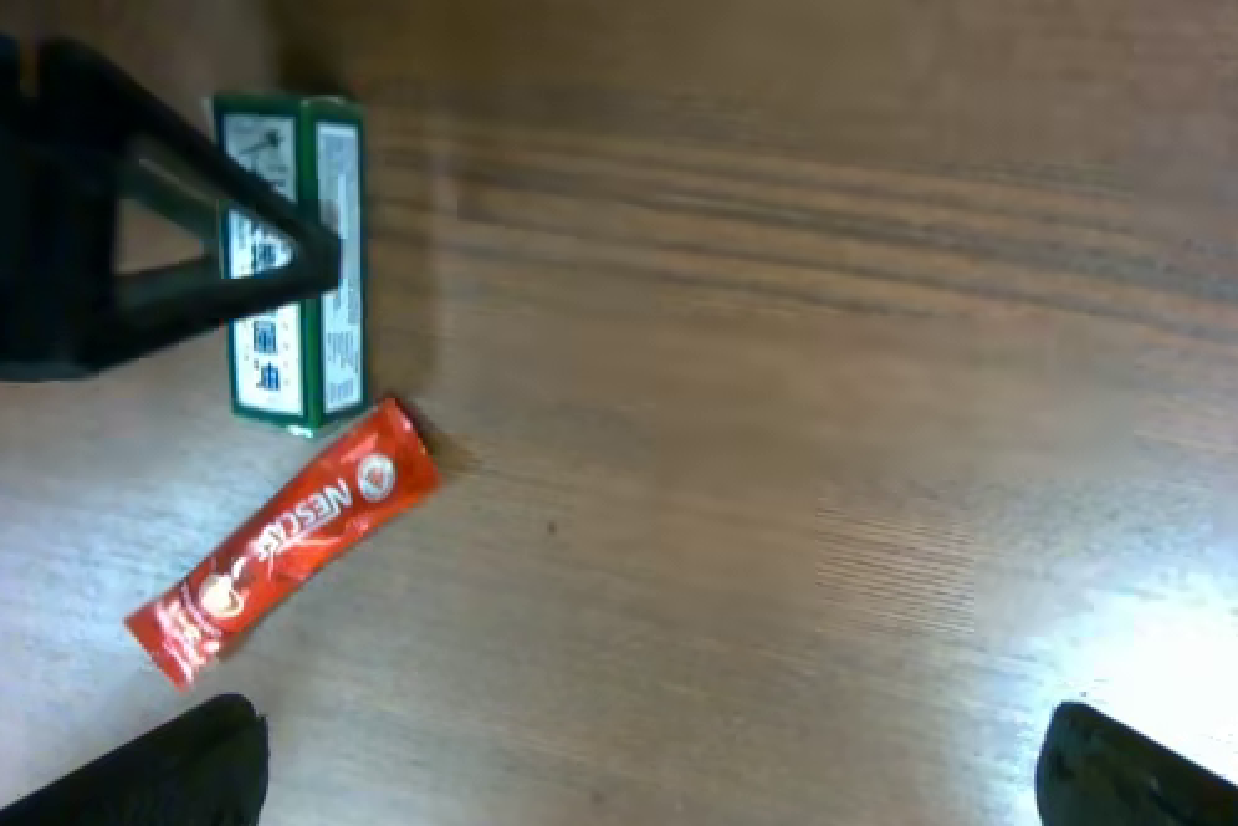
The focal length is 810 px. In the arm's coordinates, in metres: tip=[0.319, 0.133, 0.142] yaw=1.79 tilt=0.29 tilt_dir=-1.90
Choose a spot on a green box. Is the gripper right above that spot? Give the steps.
Green box: pixel (294, 135)
Where the gripper would land: (778, 428)
Error right in the image ≈ -0.133 m
Error up in the image ≈ 0.081 m
Image right, in the arm's axes = (cos(yaw), sin(yaw)) = (cos(1.79), sin(1.79)) = (-0.217, 0.976)
Image up, in the arm's axes = (-sin(yaw), cos(yaw)) = (-0.976, -0.217)
Move = error right · image right + error up · image up = -0.133 · (-0.217, 0.976) + 0.081 · (-0.976, -0.217) = (-0.050, -0.147) m
Goal = tip + move = (0.319, 0.133) + (-0.050, -0.147) = (0.269, -0.014) m
Distance to move = √((-0.050)² + (-0.147)²) = 0.155 m
Lined up (within 0.02 m)? 0.155 ≥ 0.02, so no
